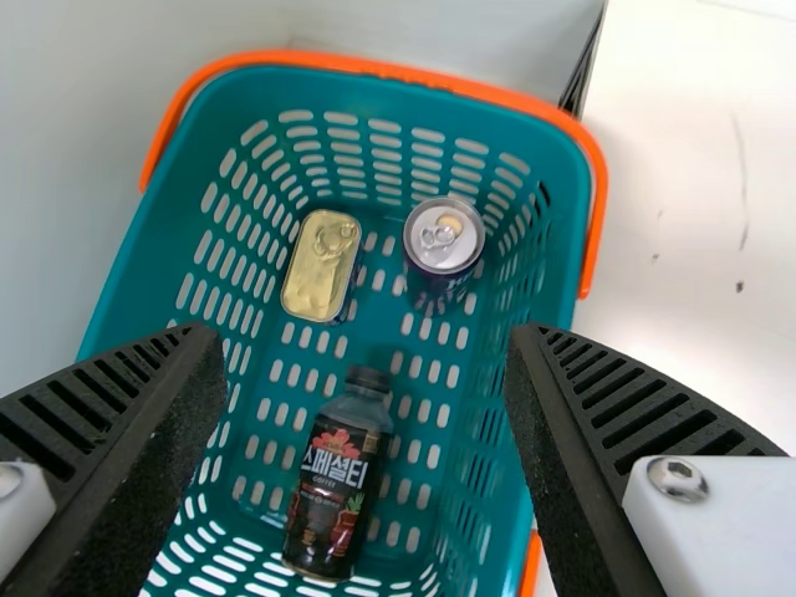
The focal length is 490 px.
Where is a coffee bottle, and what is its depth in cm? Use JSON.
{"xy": [336, 481], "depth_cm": 37.2}
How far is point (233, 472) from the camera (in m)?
0.447
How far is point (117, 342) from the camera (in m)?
0.281
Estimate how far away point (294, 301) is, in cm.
42.5
